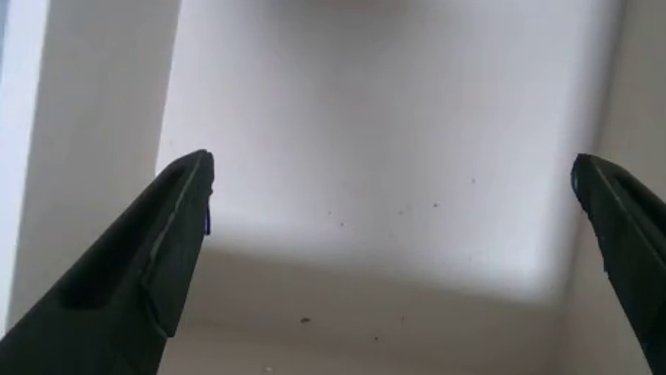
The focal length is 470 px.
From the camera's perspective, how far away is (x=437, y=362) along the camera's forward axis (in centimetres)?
36.2

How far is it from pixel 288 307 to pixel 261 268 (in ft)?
0.12

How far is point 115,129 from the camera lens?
295 millimetres

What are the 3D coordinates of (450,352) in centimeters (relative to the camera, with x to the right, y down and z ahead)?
(9.1, 12.8, 36.2)

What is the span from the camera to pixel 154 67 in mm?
331

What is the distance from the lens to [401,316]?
363mm

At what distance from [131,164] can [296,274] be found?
0.14 m

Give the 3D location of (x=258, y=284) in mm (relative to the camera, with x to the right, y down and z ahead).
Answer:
(-56, 74, 367)

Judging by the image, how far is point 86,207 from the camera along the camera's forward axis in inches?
10.79

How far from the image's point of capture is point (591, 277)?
0.32 m

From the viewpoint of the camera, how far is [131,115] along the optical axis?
31.2 centimetres

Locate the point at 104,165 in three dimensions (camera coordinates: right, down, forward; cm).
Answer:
(-13.6, -1.3, 28.9)

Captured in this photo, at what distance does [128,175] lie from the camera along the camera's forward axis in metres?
0.32

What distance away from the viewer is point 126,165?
0.32 metres
